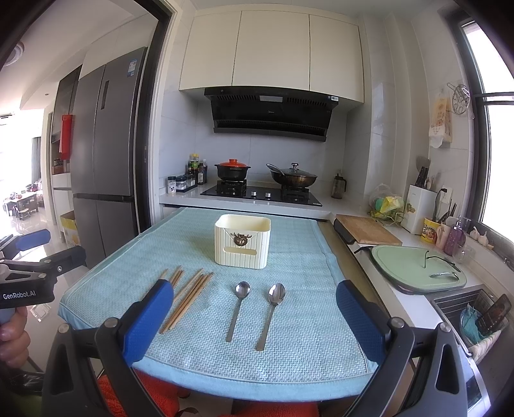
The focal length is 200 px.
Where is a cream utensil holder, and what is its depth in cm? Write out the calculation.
Position in the image: (241, 238)
Endpoints: (214, 238), (268, 244)
Apparent span = √((268 − 214)² + (244 − 238)²) = 54 px
Actual span ≈ 15.7 cm
Distance from the camera = focal length × actual span ÷ apparent span = 200 × 15.7 ÷ 54 = 58.1 cm
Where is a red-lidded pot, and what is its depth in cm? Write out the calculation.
Position in the image: (233, 170)
Endpoints: (217, 170), (247, 170)
Apparent span = 247 − 217 = 30 px
Actual span ≈ 20.4 cm
Distance from the camera = focal length × actual span ÷ apparent span = 200 × 20.4 ÷ 30 = 136.0 cm
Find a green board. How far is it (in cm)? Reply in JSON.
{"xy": [400, 264], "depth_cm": 48.1}
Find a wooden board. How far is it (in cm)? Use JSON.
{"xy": [366, 230], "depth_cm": 73.6}
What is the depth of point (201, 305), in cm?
42.0
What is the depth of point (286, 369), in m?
0.272
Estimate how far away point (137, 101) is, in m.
0.871
